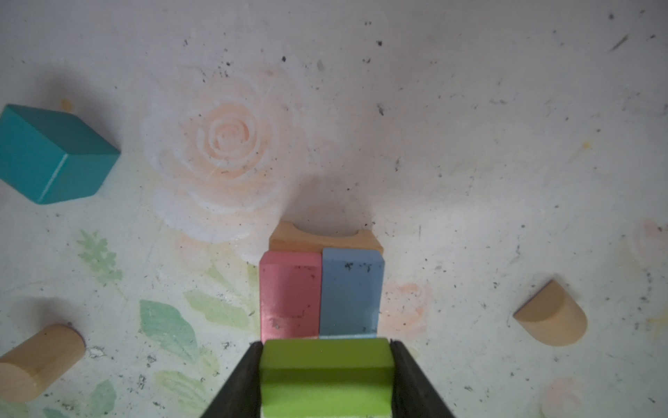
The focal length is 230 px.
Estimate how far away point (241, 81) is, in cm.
12.7
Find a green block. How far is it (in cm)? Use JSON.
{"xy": [321, 378], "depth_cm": 8.3}
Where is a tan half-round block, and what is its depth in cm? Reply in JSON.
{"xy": [550, 317], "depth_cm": 15.0}
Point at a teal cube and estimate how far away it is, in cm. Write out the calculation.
Position in the image: (56, 159)
Opposite edges: (49, 203), (63, 112)
Apparent size = √((63 - 49)² + (203 - 112)²) = 92 px
Real size ≈ 4.5 cm
Distance from the camera = focal length · real size / apparent size = 230 · 4.5 / 92 = 11.2 cm
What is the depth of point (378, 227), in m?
0.149
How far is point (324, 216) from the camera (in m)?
0.146
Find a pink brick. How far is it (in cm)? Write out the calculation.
Position in the image: (291, 272)
Opposite edges: (260, 296), (320, 296)
Apparent size = 320 - 260 = 60 px
Real size ≈ 2.8 cm
Distance from the camera = focal length · real size / apparent size = 230 · 2.8 / 60 = 10.7 cm
